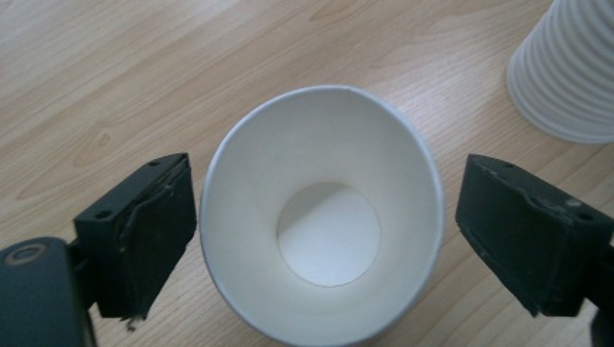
what is distance of point column 582, row 181 to the camera
(Unit: millimetres)
159 millimetres.
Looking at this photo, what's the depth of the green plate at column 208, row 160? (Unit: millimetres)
Green plate not found.
Is the cup at column 323, row 213 less than 200 millimetres out from the lens? (yes/no)
Yes.
